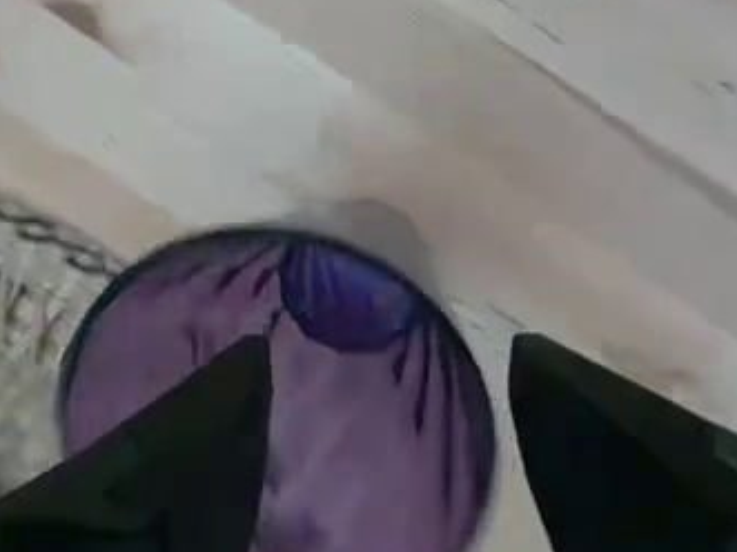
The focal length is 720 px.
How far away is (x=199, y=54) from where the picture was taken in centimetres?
28.0

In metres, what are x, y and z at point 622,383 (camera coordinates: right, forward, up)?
(0.030, 0.089, -0.013)

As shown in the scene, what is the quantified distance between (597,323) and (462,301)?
0.053 meters

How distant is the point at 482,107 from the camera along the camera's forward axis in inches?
10.78

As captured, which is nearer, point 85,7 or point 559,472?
point 559,472

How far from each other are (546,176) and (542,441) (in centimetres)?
19.5

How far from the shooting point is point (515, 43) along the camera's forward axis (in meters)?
0.267

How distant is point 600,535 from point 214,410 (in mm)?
45

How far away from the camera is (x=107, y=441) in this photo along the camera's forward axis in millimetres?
70

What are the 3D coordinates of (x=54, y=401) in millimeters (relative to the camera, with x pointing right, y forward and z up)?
(-141, 317, -56)

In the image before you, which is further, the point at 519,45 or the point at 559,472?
the point at 519,45

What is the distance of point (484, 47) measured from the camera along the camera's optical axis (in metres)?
0.269

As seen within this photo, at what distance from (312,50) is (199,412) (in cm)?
22.4

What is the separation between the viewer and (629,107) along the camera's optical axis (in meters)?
0.268

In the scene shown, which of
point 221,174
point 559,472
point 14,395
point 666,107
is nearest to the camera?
point 559,472

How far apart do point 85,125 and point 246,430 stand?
0.246 m

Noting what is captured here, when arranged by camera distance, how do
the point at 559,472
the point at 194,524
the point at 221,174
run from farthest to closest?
the point at 221,174 > the point at 559,472 > the point at 194,524

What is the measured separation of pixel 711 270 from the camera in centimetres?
27.8

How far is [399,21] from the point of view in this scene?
27.0cm

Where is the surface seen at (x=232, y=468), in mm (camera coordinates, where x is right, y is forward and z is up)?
(-15, 79, -21)

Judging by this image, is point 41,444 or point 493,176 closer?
point 493,176

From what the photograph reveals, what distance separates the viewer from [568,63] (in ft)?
0.876

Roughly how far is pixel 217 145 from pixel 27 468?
17.5 cm
